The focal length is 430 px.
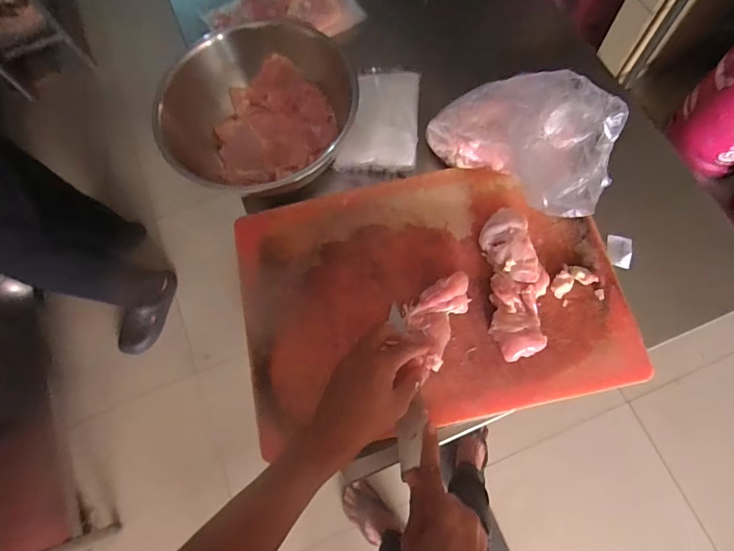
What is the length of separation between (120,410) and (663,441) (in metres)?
1.597

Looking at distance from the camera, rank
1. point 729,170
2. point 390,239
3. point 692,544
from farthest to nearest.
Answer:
point 729,170 > point 692,544 > point 390,239

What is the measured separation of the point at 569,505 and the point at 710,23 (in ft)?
5.229

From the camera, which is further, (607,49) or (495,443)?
(607,49)

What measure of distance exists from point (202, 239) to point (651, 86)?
1.727 meters

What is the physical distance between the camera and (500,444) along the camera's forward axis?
1339 millimetres

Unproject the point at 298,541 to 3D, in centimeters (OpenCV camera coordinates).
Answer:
(-19.0, 74.3, 120.1)

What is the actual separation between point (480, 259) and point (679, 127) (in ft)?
4.334

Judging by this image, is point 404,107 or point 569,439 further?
point 569,439

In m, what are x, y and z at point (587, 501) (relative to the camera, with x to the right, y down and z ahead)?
(0.654, 0.672, 1.276)

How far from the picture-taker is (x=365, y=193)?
0.596m

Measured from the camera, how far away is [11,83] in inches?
68.59

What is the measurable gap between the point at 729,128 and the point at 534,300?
1.259m

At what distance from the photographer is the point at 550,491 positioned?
1307 millimetres

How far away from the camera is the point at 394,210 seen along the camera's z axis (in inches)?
22.76

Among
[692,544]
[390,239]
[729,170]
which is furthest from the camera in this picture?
[729,170]

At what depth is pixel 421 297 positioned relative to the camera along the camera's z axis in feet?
1.750

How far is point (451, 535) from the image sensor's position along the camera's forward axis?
0.418 meters

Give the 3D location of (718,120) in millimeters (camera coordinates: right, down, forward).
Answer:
(1064, -469, 1303)

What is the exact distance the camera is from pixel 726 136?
4.281ft

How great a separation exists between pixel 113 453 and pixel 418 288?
4.076ft

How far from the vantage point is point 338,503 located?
48.56 inches
